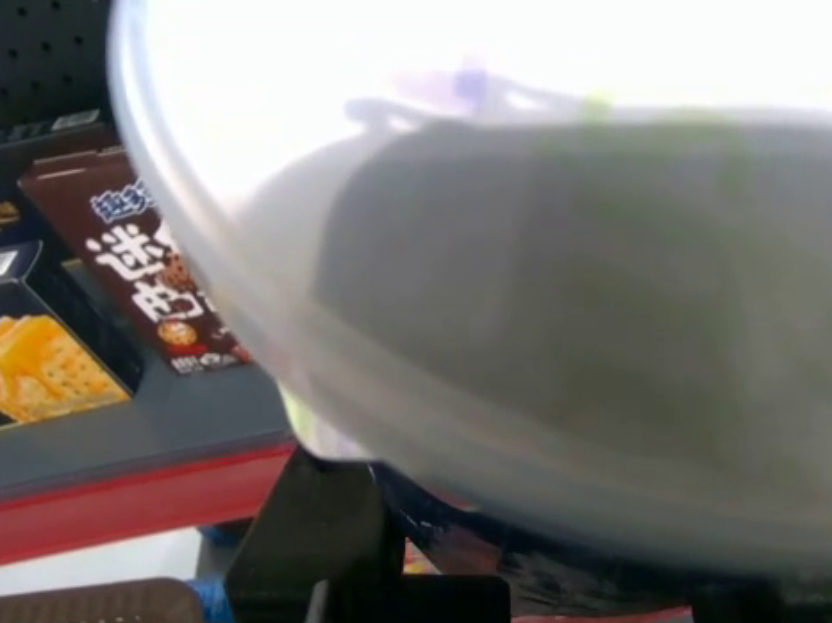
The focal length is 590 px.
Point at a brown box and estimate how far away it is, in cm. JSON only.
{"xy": [84, 188], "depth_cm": 27.0}
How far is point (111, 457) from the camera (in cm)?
33.5
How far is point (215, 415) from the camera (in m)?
0.35
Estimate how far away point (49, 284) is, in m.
0.31
